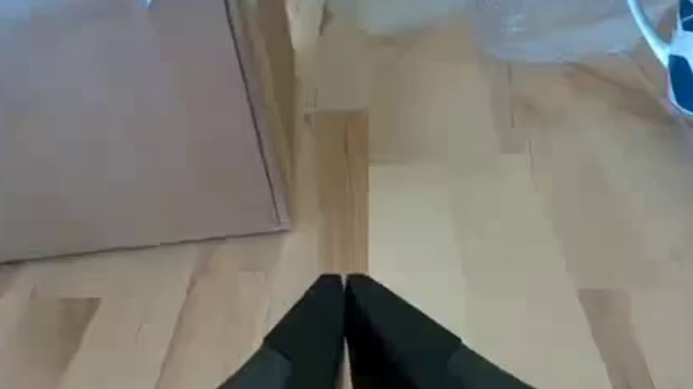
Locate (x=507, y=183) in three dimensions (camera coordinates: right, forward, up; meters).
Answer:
(0.084, 0.288, 0.005)

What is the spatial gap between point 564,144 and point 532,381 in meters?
0.152

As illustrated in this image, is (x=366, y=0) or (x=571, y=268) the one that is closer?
(x=571, y=268)

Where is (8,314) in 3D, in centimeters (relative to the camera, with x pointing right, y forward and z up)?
(-17.0, 24.8, -6.0)

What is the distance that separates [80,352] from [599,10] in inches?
16.78

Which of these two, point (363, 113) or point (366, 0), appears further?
point (366, 0)

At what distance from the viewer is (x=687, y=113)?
0.318 meters

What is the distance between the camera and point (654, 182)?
0.916 feet

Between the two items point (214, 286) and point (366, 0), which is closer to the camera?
point (214, 286)

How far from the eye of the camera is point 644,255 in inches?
9.65

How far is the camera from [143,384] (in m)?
0.215

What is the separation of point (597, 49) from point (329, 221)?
9.33 inches

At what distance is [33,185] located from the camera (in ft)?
0.841

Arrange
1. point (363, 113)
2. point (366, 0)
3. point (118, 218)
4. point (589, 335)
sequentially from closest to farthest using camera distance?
point (589, 335), point (118, 218), point (363, 113), point (366, 0)

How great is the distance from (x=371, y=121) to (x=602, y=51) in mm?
170

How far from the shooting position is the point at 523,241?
0.844 feet

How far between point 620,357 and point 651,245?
0.064 meters

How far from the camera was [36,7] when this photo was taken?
20.7cm

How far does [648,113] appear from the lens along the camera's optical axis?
1.055 ft

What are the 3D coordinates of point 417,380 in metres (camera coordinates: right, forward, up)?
(0.008, 0.064, -0.022)

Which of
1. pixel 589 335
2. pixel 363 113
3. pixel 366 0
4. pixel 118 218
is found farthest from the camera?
pixel 366 0

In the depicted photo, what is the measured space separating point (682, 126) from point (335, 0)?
30.5 centimetres

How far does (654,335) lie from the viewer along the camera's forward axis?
0.215m
